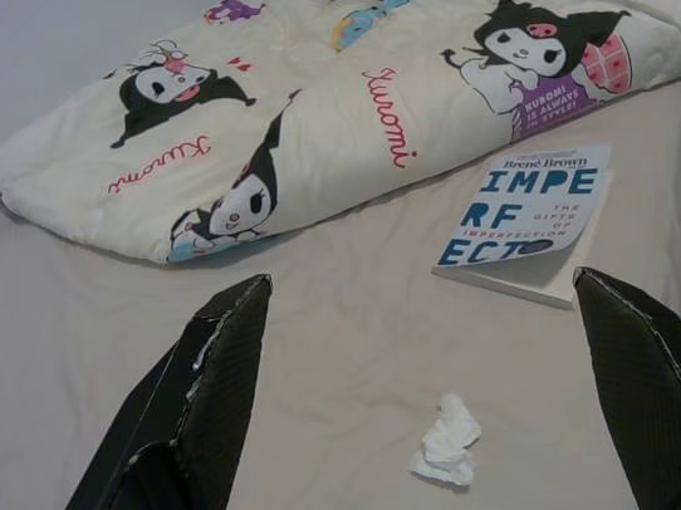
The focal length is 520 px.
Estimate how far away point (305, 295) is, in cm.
56.1
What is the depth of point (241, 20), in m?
0.964
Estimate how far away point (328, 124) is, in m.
0.619
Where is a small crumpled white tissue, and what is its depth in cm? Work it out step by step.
Location: (447, 441)
Endpoints: (436, 481), (470, 413)
Size in pixels = sqrt((470 - 436)^2 + (481 - 413)^2) = 76 px
Real size ≈ 5.9 cm
Depth = focal length * real size / size in pixels = 520 * 5.9 / 76 = 40.4 cm
